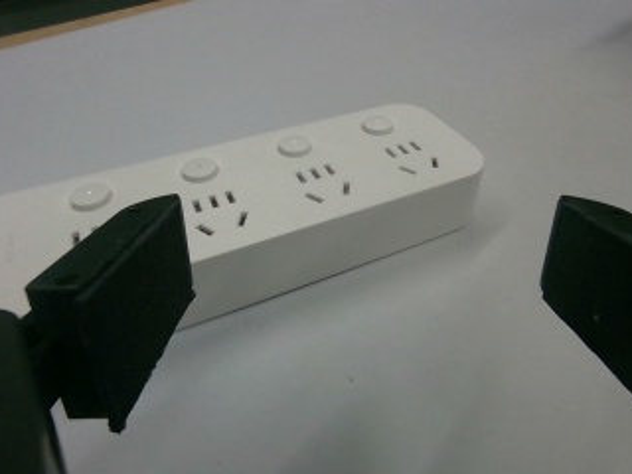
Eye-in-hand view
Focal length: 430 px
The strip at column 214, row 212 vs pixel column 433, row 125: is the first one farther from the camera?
Nope

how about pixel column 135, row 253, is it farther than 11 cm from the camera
Nope

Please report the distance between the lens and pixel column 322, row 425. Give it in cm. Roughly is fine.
13 cm

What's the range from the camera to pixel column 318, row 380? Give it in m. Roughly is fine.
0.14 m

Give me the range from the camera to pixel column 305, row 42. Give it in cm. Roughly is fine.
38 cm

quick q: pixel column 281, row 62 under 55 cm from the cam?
Yep

